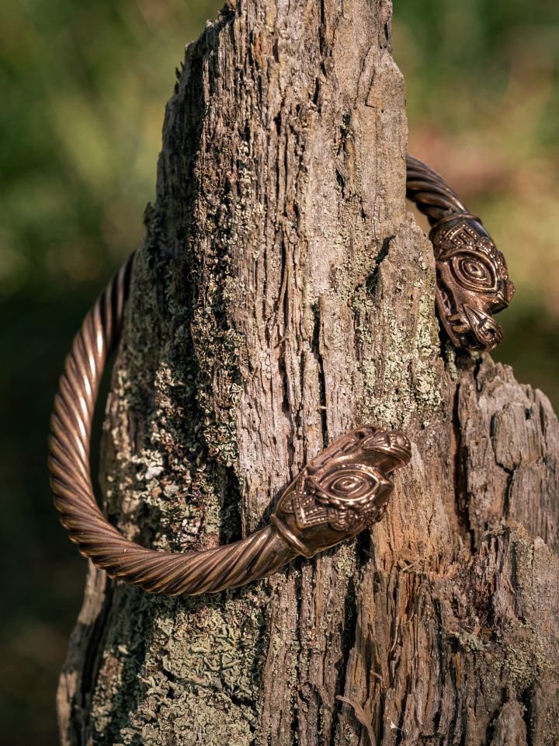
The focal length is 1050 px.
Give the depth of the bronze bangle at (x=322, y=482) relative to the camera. Looks like 14.2 centimetres.
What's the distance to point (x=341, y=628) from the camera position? Somewhere near 15.1 centimetres.
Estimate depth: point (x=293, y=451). About 14.8 centimetres from the camera.
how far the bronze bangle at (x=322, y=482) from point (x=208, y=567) Around 1.9 centimetres, point to point.
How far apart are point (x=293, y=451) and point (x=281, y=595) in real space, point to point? Estimated: 2.1 centimetres.
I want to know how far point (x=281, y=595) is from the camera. Looks like 14.9 centimetres.
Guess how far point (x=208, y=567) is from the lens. 14.3 centimetres, roughly.
